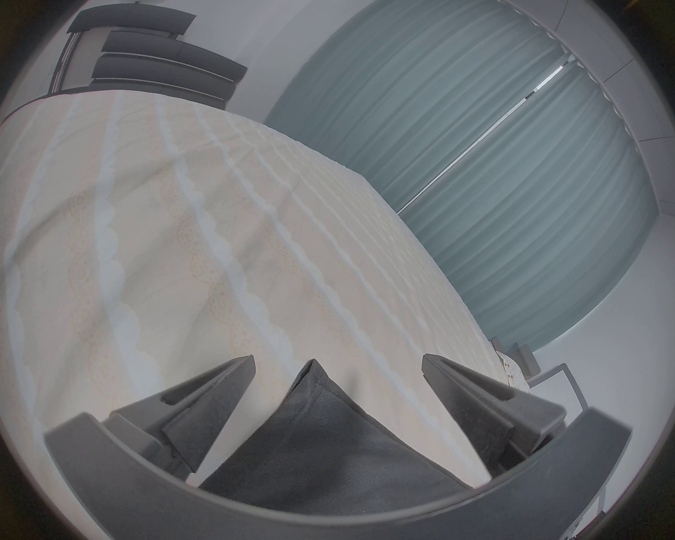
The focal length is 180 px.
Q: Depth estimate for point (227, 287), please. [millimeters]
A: about 111 mm
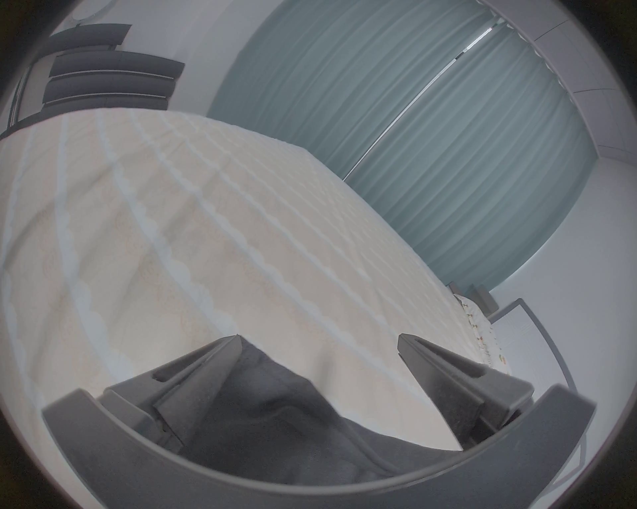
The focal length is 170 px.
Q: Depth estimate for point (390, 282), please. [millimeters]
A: about 377 mm
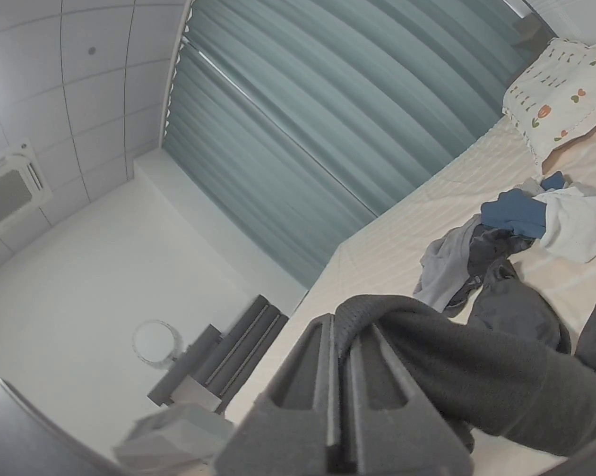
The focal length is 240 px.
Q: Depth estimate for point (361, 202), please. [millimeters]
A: about 1971 mm
